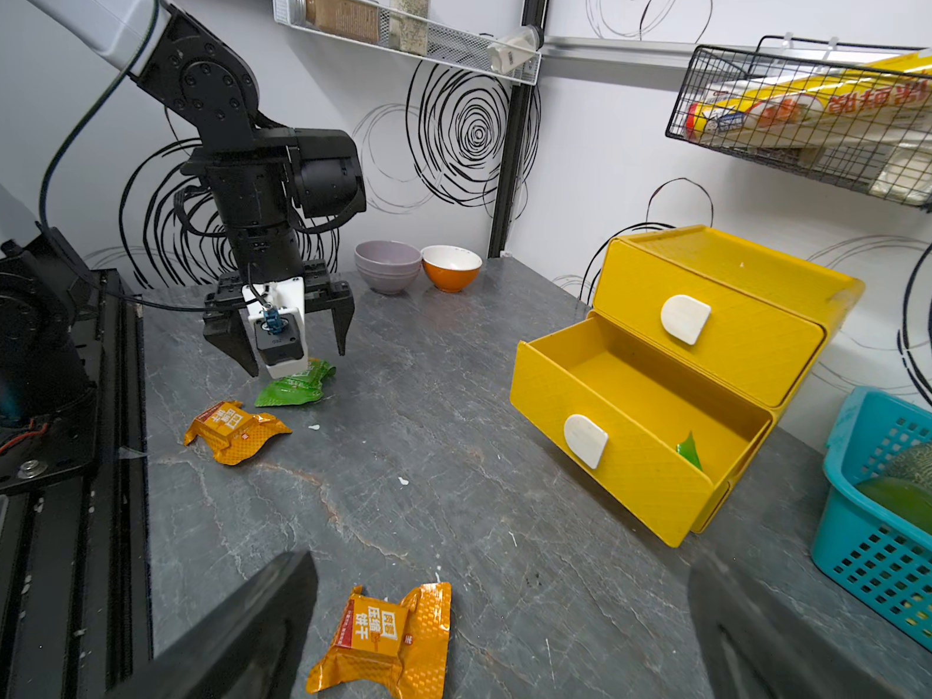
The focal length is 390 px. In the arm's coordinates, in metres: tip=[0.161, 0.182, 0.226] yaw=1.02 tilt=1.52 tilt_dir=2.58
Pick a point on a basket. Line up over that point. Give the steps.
Basket: pixel (914, 585)
Going straight down, the gripper lands: below the picture
Gap right in the picture ~ 0.364 m
Gap up in the picture ~ 0.133 m
Picture right, in the arm's axes = (cos(yaw), sin(yaw)) = (cos(1.02), sin(1.02)) = (0.523, 0.852)
Picture up, in the arm's axes = (-sin(yaw), cos(yaw)) = (-0.852, 0.523)
Move = gap right * picture right + gap up * picture up = 0.364 * (0.523, 0.852) + 0.133 * (-0.852, 0.523) = (0.077, 0.380) m
New position = tip + move = (0.161, 0.182) + (0.077, 0.380) = (0.238, 0.562) m
Distance to move = sqrt(0.077**2 + 0.380**2) = 0.388 m
Lined up already (within 0.02 m)? 0.388 >= 0.02, so no
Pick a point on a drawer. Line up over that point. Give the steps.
Drawer: pixel (757, 345)
Going straight down, the gripper lands: below the picture
Gap right in the picture ~ 0.207 m
Gap up in the picture ~ 0.214 m
Picture right, in the arm's axes = (cos(yaw), sin(yaw)) = (cos(1.02), sin(1.02)) = (0.523, 0.852)
Picture up, in the arm's axes = (-sin(yaw), cos(yaw)) = (-0.852, 0.523)
Move = gap right * picture right + gap up * picture up = 0.207 * (0.523, 0.852) + 0.214 * (-0.852, 0.523) = (-0.074, 0.288) m
New position = tip + move = (0.161, 0.182) + (-0.074, 0.288) = (0.087, 0.470) m
Distance to move = sqrt((-0.074)**2 + 0.288**2) = 0.297 m
Lined up already (within 0.02 m)? 0.297 >= 0.02, so no
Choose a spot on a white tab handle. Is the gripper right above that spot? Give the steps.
White tab handle: pixel (585, 436)
Going straight down, the gripper lands: below the picture
Gap right in the picture ~ 0.082 m
Gap up in the picture ~ 0.182 m
Picture right, in the arm's axes = (cos(yaw), sin(yaw)) = (cos(1.02), sin(1.02)) = (0.523, 0.852)
Picture up, in the arm's axes = (-sin(yaw), cos(yaw)) = (-0.852, 0.523)
Move = gap right * picture right + gap up * picture up = 0.082 * (0.523, 0.852) + 0.182 * (-0.852, 0.523) = (-0.112, 0.165) m
New position = tip + move = (0.161, 0.182) + (-0.112, 0.165) = (0.049, 0.347) m
Distance to move = sqrt((-0.112)**2 + 0.165**2) = 0.199 m
Lined up (within 0.02 m)? 0.199 >= 0.02, so no
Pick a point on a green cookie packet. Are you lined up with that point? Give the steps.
Green cookie packet: pixel (295, 389)
Going straight down, the gripper lands: below the picture
Gap right in the picture ~ -0.207 m
Gap up in the picture ~ 0.303 m
Picture right, in the arm's axes = (cos(yaw), sin(yaw)) = (cos(1.02), sin(1.02)) = (0.523, 0.852)
Picture up, in the arm's axes = (-sin(yaw), cos(yaw)) = (-0.852, 0.523)
Move = gap right * picture right + gap up * picture up = -0.207 * (0.523, 0.852) + 0.303 * (-0.852, 0.523) = (-0.366, -0.018) m
New position = tip + move = (0.161, 0.182) + (-0.366, -0.018) = (-0.205, 0.164) m
Distance to move = sqrt((-0.366)**2 + (-0.018)**2) = 0.366 m
Lined up (within 0.02 m)? 0.366 >= 0.02, so no
